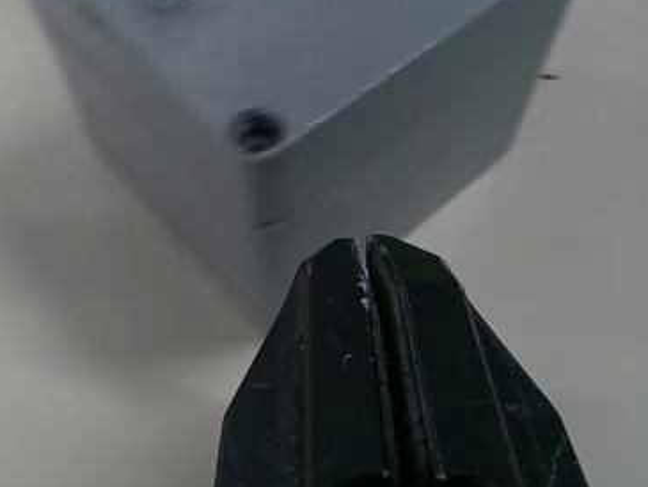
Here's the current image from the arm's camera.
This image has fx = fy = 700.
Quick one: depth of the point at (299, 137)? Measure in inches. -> Seen from the camera, the point at (299, 137) lies at a depth of 3.6 in.
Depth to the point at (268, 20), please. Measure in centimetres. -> The z-distance from the camera to the point at (268, 20) is 10.3 cm.
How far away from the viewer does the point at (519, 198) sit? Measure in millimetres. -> Measured from the camera, the point at (519, 198) is 157 mm away.
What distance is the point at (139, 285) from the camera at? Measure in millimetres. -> Measured from the camera, the point at (139, 285) is 145 mm away.
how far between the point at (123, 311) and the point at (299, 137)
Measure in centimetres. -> A string stretched from the point at (123, 311) to the point at (299, 137) would measure 6.8 cm.
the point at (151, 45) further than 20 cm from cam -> No.
